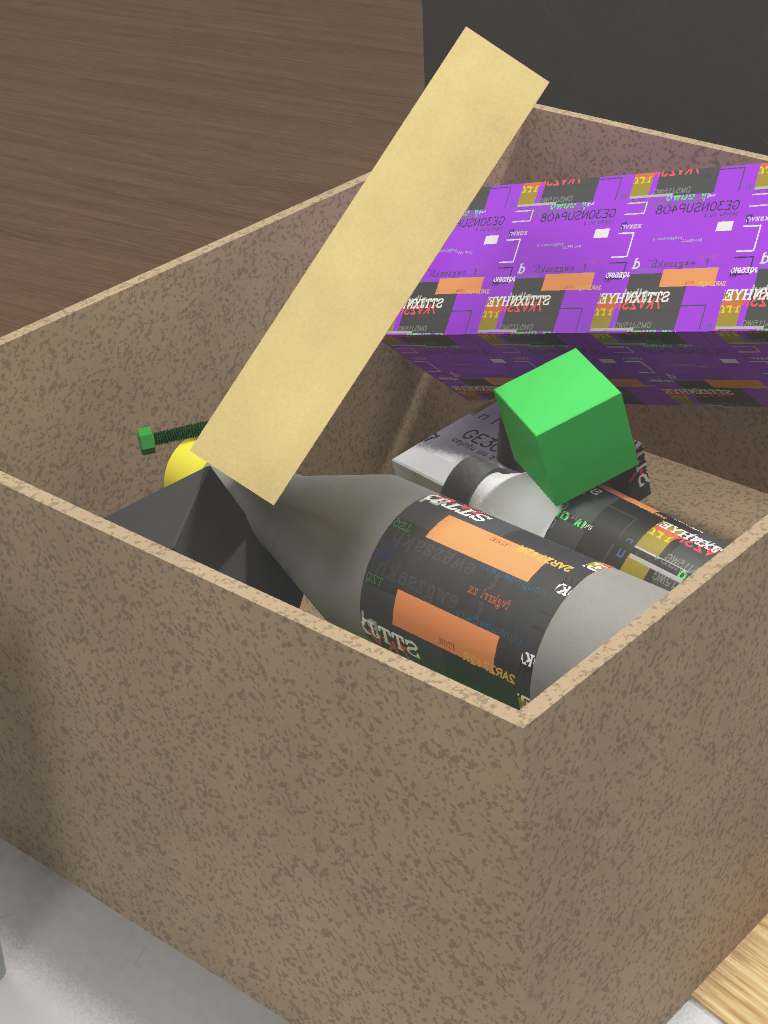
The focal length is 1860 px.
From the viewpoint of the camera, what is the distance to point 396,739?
1.708 ft

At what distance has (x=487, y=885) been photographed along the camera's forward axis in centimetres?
52.1

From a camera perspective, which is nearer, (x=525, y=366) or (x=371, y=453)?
(x=525, y=366)

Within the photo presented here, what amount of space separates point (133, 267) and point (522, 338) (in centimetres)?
231.0

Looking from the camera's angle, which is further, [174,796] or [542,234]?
[542,234]

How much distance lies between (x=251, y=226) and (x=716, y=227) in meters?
0.196

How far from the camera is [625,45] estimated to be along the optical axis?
1.201 metres

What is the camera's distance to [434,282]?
811mm

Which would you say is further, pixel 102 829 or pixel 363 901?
pixel 102 829

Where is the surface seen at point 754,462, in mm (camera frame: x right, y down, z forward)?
(180, -24, 903)

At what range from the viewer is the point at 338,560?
662 mm

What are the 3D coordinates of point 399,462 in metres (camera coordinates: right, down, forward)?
(0.007, -0.022, 0.824)

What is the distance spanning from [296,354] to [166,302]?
0.577ft

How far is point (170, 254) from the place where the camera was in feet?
10.006

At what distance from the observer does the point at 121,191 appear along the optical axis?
3.306 m

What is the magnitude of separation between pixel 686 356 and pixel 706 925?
0.751 ft

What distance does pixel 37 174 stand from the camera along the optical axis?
133.78 inches
